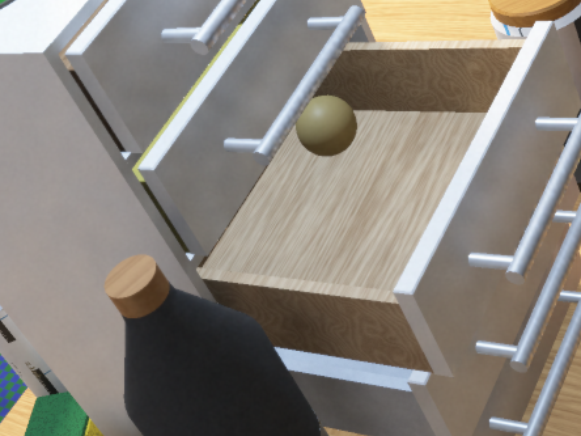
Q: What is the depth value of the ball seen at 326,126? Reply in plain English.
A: About 84.4 cm from the camera.
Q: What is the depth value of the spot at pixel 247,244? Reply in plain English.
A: About 84.2 cm from the camera.
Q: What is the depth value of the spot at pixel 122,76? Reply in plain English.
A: About 64.9 cm from the camera.
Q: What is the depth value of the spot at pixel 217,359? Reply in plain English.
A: About 65.3 cm from the camera.
